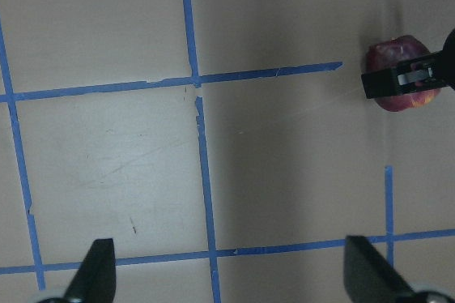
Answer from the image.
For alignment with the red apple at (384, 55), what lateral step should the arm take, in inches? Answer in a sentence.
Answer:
The lateral offset of the red apple at (384, 55) from the gripper fingertips is 7.6 in right.
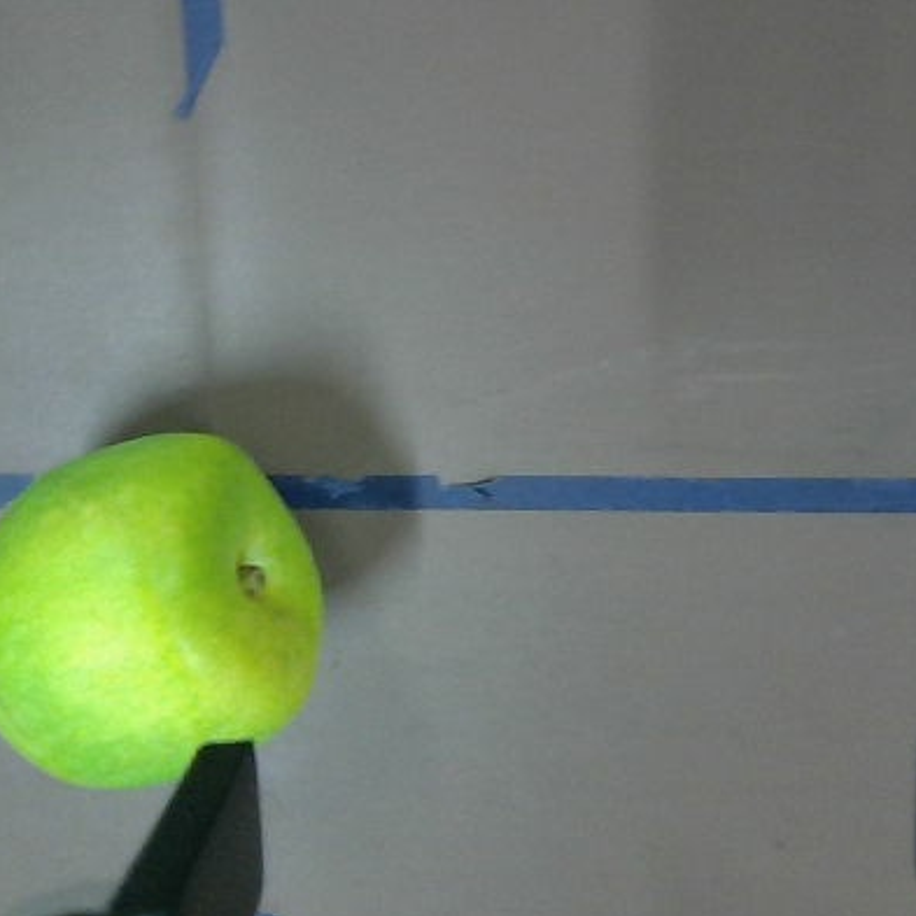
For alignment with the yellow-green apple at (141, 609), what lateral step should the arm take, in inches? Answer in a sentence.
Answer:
The lateral offset of the yellow-green apple at (141, 609) from the gripper fingertips is 3.6 in left.
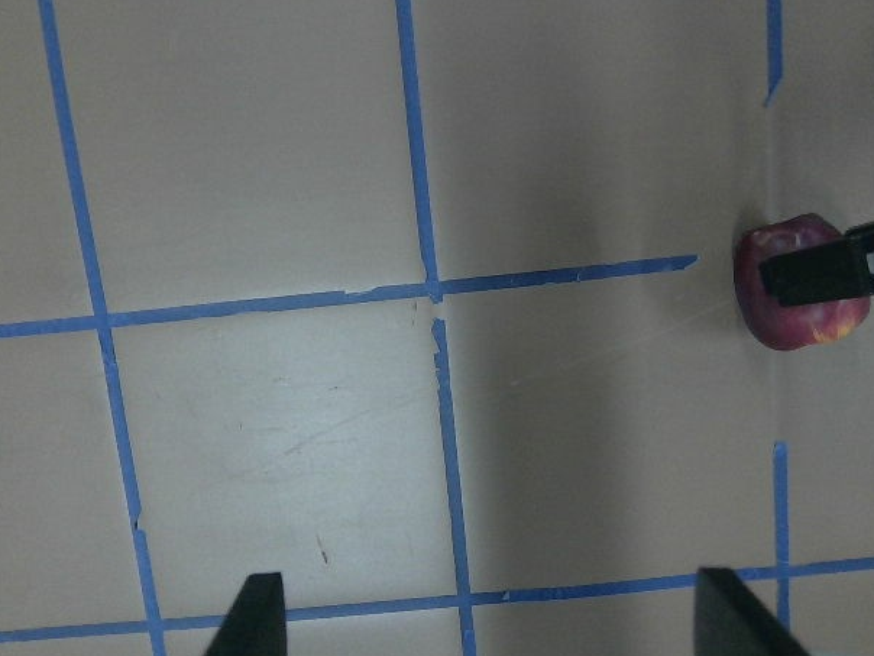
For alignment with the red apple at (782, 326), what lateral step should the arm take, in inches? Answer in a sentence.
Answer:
The lateral offset of the red apple at (782, 326) from the gripper fingertips is 7.9 in right.
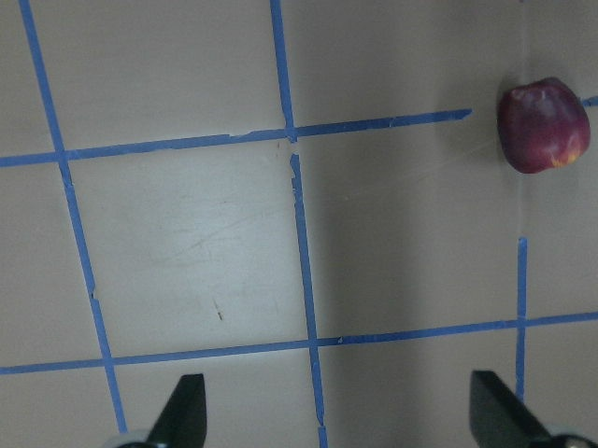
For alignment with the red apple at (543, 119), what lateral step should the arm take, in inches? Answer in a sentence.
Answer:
The lateral offset of the red apple at (543, 119) from the gripper fingertips is 7.9 in right.
